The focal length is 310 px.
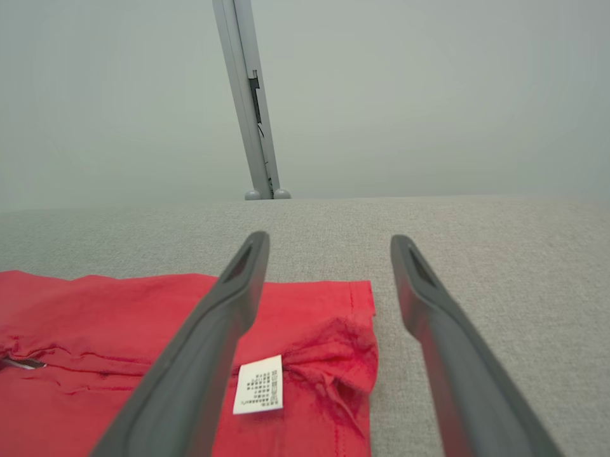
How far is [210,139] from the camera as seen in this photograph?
0.687 metres

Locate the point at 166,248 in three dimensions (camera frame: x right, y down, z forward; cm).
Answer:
(-14.9, 2.1, 34.8)

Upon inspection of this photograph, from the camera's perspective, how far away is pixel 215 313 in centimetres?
7.7

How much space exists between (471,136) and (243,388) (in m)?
0.620

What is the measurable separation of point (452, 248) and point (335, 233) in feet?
0.394

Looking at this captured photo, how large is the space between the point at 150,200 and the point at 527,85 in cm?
85.9

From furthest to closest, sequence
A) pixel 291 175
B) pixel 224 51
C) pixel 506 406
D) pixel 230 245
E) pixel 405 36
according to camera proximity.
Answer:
pixel 291 175 → pixel 224 51 → pixel 405 36 → pixel 230 245 → pixel 506 406

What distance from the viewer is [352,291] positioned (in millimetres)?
234

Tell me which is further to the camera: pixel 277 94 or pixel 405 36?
pixel 277 94

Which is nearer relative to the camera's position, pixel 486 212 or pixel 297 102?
pixel 486 212

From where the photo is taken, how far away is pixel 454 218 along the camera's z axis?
34.6cm

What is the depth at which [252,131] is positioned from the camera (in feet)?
2.199

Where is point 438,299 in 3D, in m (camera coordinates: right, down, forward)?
(0.034, 0.018, 0.077)

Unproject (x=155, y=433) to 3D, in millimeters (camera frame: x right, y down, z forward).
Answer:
(-25, 35, 54)

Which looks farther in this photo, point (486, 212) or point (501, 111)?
point (501, 111)

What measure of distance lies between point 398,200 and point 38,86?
0.787 meters

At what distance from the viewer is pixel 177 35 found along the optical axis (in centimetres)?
58.2

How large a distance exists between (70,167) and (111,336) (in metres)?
0.728

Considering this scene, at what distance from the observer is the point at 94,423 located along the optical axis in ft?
0.619

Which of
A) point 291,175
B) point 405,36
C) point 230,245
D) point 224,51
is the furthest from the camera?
point 291,175

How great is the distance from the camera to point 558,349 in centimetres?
19.5

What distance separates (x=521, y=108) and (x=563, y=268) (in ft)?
1.413

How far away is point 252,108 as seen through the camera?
648mm
